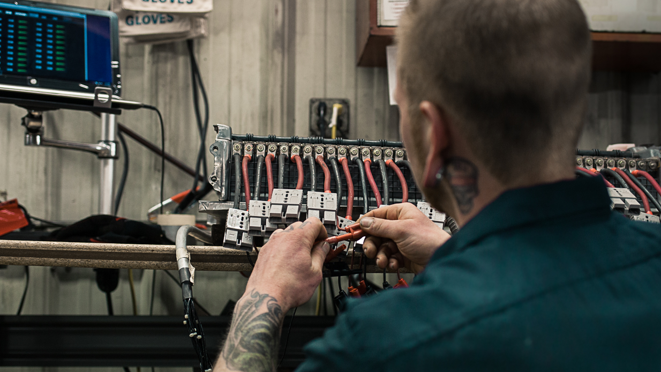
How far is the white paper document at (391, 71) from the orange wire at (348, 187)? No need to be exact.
0.51 m

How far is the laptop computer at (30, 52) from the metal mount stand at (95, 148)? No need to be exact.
0.22 m

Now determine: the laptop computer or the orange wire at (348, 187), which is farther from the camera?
the laptop computer

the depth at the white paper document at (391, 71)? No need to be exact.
1.32 m

